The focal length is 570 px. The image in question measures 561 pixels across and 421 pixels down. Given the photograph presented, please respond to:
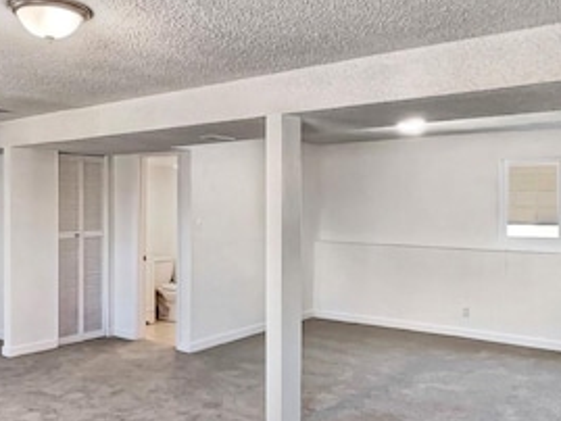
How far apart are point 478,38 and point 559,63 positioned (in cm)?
42

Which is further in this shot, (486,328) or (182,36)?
(486,328)

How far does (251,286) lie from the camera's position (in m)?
6.94

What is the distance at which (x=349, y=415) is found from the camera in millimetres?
4068

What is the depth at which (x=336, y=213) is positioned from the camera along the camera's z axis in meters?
7.82

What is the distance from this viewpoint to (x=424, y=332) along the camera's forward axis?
698 centimetres

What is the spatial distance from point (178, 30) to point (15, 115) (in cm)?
324

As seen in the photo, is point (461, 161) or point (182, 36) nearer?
point (182, 36)

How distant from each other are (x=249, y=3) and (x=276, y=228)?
162 cm

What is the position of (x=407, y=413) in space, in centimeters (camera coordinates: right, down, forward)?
(93, 151, 411)

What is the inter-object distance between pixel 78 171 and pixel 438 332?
4.68m

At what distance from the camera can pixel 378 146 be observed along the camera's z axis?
7479mm

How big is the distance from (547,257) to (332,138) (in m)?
2.82

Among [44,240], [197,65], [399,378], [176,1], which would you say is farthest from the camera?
[44,240]

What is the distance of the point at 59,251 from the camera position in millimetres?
6344

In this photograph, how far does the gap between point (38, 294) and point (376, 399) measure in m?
3.78

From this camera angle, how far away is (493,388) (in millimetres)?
4721

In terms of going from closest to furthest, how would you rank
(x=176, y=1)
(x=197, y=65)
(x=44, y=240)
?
(x=176, y=1) → (x=197, y=65) → (x=44, y=240)

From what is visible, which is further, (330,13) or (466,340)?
(466,340)

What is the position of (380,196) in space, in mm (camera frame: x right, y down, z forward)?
(1286, -141, 7462)

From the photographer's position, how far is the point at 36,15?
248 cm

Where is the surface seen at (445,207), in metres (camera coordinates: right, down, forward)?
(1.98, -0.01, 6.97)

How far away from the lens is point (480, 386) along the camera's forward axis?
15.7 feet
